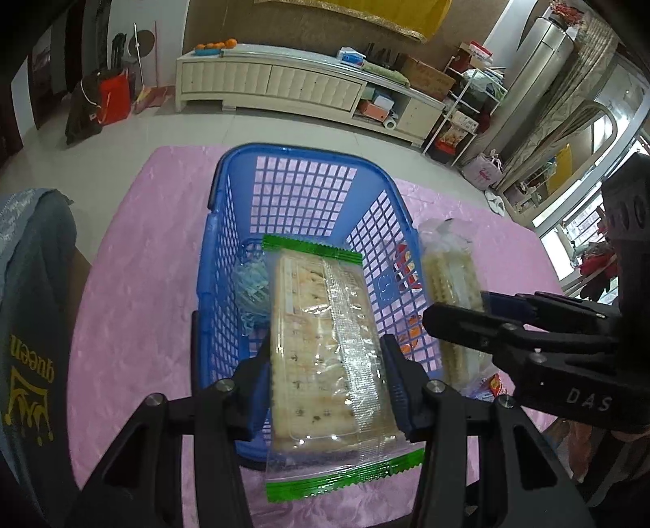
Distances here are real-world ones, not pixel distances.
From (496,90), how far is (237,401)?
191.9cm

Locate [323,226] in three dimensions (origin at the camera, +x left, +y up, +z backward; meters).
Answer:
(0.007, 0.060, -0.314)

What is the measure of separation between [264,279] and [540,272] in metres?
0.74

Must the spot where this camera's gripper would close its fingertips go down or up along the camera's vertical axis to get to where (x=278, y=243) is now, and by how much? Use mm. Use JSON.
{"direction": "up", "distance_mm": 51}

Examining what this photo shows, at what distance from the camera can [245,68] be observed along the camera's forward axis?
93.1cm

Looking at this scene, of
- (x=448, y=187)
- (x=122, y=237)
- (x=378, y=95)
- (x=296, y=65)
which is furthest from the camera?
(x=448, y=187)

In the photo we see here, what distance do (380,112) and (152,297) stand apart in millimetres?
1581

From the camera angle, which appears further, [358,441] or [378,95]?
[378,95]

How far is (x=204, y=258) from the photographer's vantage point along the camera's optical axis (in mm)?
139

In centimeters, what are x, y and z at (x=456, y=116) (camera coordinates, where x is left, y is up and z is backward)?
(-83.3, 102.9, -123.4)

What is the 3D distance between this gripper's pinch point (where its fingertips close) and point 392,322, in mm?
116

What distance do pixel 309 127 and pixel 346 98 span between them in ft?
0.95

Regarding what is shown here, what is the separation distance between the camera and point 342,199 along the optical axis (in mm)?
283

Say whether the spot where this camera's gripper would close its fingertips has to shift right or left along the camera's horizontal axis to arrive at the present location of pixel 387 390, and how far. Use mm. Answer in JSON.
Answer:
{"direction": "right", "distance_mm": 26}

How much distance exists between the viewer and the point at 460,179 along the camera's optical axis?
1.56 meters

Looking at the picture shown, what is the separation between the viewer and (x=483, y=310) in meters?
0.12

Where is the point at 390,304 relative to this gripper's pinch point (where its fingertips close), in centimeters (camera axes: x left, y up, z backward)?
(-5.9, 0.5, -10.3)

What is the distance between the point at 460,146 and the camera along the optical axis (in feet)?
4.83

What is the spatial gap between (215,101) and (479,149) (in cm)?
185.4

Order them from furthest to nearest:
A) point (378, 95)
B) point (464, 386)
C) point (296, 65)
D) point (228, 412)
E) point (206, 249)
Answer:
point (378, 95), point (296, 65), point (206, 249), point (464, 386), point (228, 412)

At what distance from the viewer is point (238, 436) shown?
61 mm

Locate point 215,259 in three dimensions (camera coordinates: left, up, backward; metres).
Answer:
(0.073, 0.009, -0.148)

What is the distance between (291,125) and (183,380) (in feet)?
4.55

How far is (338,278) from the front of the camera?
133 millimetres

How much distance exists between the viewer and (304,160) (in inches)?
9.12

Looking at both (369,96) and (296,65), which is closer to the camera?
(296,65)

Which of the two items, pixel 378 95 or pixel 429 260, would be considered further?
pixel 378 95
